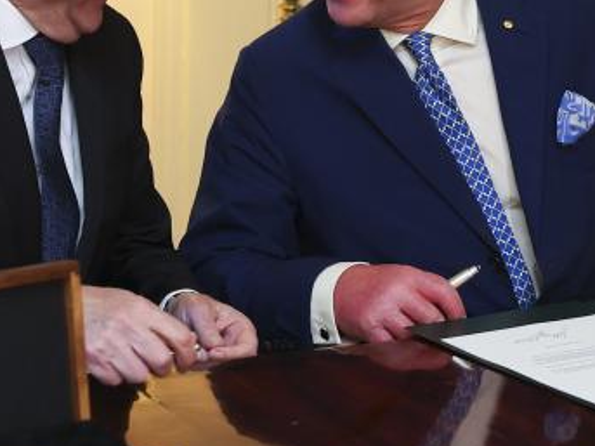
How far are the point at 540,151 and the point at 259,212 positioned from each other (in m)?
0.41

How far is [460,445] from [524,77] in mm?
1059

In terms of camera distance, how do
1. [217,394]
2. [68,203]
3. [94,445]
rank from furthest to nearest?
[68,203], [217,394], [94,445]

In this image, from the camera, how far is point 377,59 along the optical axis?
2.97 m

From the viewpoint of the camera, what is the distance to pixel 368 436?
6.73 ft

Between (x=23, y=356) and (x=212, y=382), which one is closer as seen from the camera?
(x=23, y=356)

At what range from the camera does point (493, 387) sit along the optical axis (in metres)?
2.23

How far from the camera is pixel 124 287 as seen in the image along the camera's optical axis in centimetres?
274

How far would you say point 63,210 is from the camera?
2633 millimetres

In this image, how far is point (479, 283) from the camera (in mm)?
2913

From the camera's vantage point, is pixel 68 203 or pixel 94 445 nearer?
pixel 94 445

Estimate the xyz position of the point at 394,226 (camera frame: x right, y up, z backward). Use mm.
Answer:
(138, -5, -2924)

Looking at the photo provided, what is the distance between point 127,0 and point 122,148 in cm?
209

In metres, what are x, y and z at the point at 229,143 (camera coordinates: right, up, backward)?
(-0.10, 0.12, -3.02)

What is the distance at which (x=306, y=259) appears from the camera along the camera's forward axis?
111 inches

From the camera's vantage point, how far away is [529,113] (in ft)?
9.73

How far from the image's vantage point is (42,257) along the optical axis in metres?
2.61

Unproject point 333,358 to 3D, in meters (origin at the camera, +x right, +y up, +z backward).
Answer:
(0.04, -0.15, -2.34)

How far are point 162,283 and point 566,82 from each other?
0.73m

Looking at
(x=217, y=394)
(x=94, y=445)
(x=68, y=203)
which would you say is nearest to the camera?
(x=94, y=445)

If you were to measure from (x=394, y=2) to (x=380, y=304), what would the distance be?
57cm

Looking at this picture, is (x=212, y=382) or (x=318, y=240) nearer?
(x=212, y=382)

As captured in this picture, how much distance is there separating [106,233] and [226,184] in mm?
324
